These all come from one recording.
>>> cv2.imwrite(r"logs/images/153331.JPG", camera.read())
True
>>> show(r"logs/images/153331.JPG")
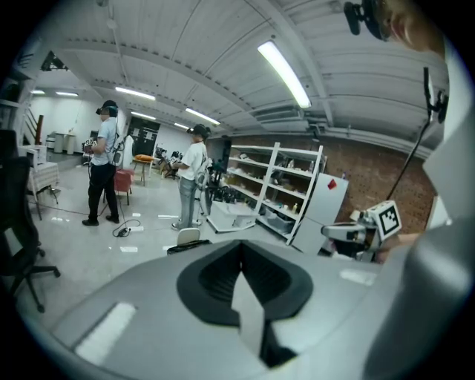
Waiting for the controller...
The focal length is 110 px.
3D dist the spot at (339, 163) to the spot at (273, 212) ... 6.3 ft
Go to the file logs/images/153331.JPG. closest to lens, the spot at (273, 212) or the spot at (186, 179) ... the spot at (186, 179)
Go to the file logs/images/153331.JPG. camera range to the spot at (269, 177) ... 8.5 ft
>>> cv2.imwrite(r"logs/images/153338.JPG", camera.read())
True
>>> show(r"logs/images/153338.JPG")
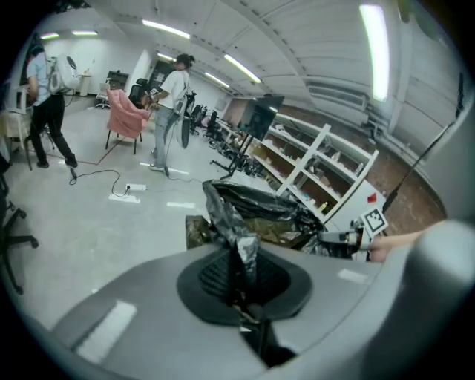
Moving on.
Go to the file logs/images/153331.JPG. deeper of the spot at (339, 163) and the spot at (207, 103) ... the spot at (207, 103)
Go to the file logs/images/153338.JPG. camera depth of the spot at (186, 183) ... 5.1 ft
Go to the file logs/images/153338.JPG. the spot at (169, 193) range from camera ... 4.1 ft
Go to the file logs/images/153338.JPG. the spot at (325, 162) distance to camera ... 6.7 ft
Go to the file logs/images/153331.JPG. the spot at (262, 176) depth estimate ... 11.3 ft
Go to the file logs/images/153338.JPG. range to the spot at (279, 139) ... 10.7 ft
